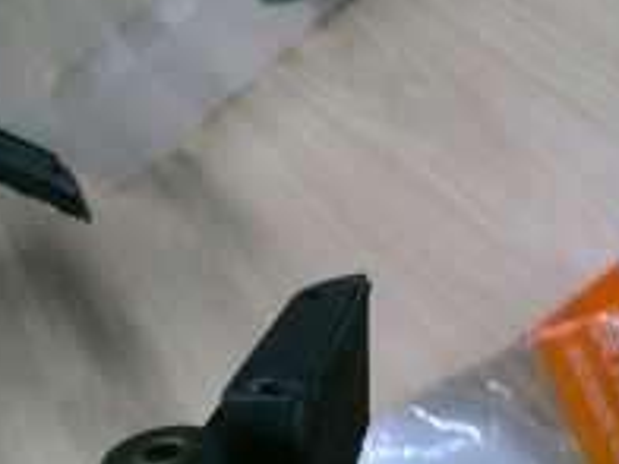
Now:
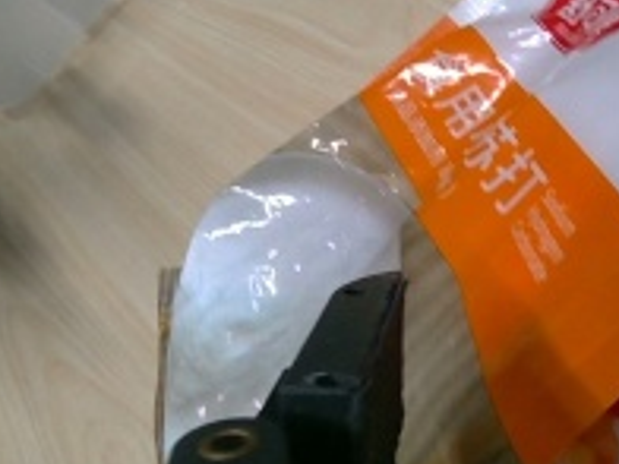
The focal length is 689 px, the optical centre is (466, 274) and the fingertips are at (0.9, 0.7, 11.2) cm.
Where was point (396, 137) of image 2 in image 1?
[569, 394]
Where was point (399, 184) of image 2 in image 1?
[568, 443]
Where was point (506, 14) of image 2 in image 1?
out of view
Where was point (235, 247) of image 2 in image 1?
out of view
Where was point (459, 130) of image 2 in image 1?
out of view
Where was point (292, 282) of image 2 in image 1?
out of view
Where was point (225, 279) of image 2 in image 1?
out of view
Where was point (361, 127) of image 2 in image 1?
[536, 376]
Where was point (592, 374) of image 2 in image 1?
out of view
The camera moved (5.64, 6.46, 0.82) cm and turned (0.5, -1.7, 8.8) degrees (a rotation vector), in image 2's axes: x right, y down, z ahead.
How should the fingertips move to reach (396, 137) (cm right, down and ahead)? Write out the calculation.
Match in image 1: (569, 394)
Lens distortion: small
Corrected for the turn = (569, 394) rotated by (-0.5, 1.7, -8.8) degrees = (608, 382)
Parallax in y = 382 - 137 = 245 px
Pixels from centre = 382 - 274 = 108 px
Depth = (focal length · move down - pixels from centre · move ahead) / parallax = (689 · 6.46 - 108 · 0.82) / 245 = (4450.94 - 88.56) / 245 = 4362.38 / 245 = 17.8 cm
Right of the camera = (x - centre x) · depth / focal length = (396 - 466) · 17.8 / 689 = -1.8 cm
Down from the camera = (y - centre y) · depth / focal length = (137 - 274) · 17.8 / 689 = -3.5 cm
Offset = (right, down, depth) - fingertips = (-1.8, -3.5, 17.8) - (0.9, 0.7, 11.2) = (-2.7, -4.2, 6.6) cm
Between the fingers? no
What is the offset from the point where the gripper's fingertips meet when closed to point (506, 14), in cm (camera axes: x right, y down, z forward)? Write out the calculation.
Match in image 1: out of view, so can't triangulate
Estimated depth ≈ 17.9 cm
Right of the camera = (x - centre x) · depth / focal length = (506 - 466) · 17.9 / 689 = 1.0 cm
Down from the camera = (y - centre y) · depth / focal length = (14 - 274) · 17.9 / 689 = -6.8 cm
Offset = (right, down, depth) - fingertips = (1.0, -6.8, 17.9) - (0.9, 0.7, 11.2) = (0.1, -7.5, 6.7) cm
Between the fingers? no
